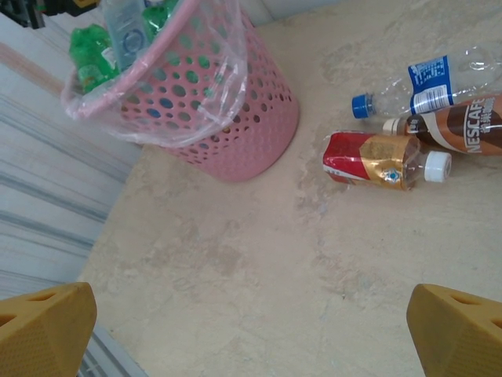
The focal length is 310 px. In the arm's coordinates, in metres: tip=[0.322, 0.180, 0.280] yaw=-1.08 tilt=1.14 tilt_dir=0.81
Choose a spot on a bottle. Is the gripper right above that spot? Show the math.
Bottle: pixel (443, 82)
Spot straight below the gripper: (417, 357)
Error right in the picture ≈ 0.103 m
Error up in the picture ≈ 0.251 m
Picture right, in the arm's axes = (cos(yaw), sin(yaw)) = (cos(-1.08), sin(-1.08)) = (0.471, -0.882)
Picture up, in the arm's axes = (-sin(yaw), cos(yaw)) = (0.882, 0.471)
Move = error right * picture right + error up * picture up = 0.103 * (0.471, -0.882) + 0.251 * (0.882, 0.471) = (0.270, 0.027) m
Target = tip + move = (0.322, 0.180) + (0.270, 0.027) = (0.592, 0.207) m
Length of the move = sqrt(0.270^2 + 0.027^2) = 0.271 m
Lined up (within 0.02 m)? 0.271 >= 0.02, so no
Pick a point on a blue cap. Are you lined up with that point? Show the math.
Blue cap: pixel (361, 110)
Spot straight below the gripper: (417, 357)
Error right in the picture ≈ 0.014 m (measured parallel to the ground, though from here the point appears left of the landing spot)
Error up in the picture ≈ 0.276 m
Picture right, in the arm's axes = (cos(yaw), sin(yaw)) = (cos(-1.08), sin(-1.08)) = (0.471, -0.882)
Picture up, in the arm's axes = (-sin(yaw), cos(yaw)) = (0.882, 0.471)
Move = error right * picture right + error up * picture up = 0.014 * (0.471, -0.882) + 0.276 * (0.882, 0.471) = (0.250, 0.118) m
Target = tip + move = (0.322, 0.180) + (0.250, 0.118) = (0.572, 0.298) m
Length of the move = sqrt(0.250^2 + 0.118^2) = 0.276 m
Lined up (within 0.02 m)? 0.276 >= 0.02, so no
